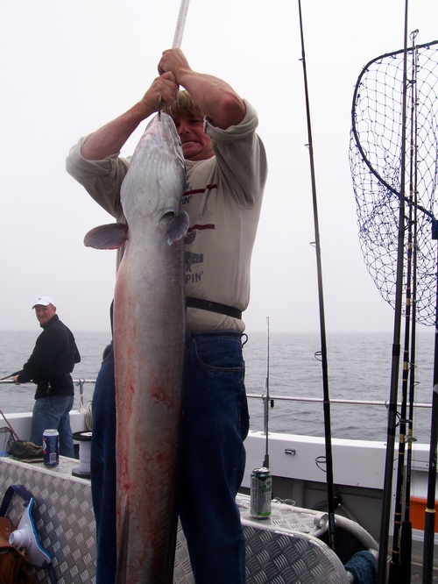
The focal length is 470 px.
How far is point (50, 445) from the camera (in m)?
3.591
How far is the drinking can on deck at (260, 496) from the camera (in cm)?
250.4
